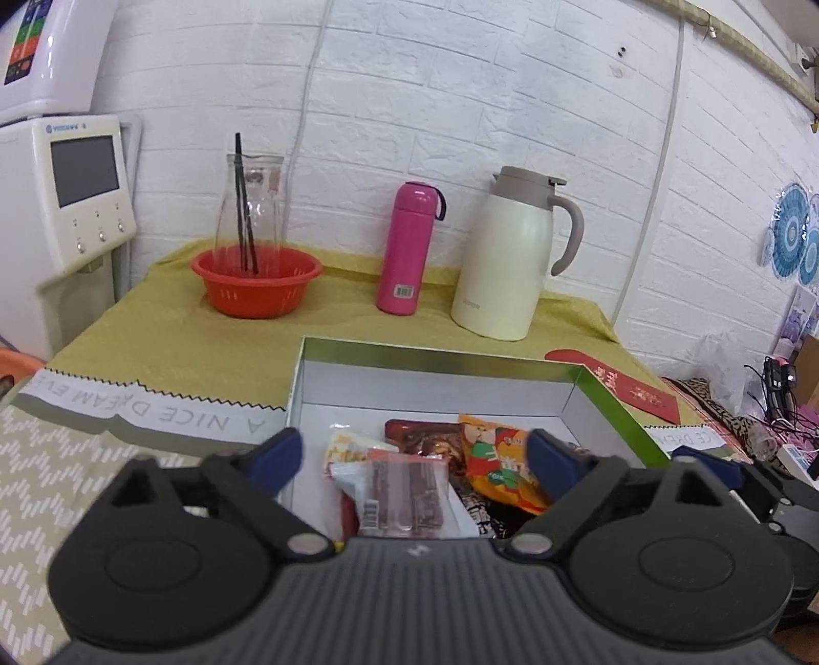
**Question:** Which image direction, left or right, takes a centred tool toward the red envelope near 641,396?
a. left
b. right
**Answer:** b.

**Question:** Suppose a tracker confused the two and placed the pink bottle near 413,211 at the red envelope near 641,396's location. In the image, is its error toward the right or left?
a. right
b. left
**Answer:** a.

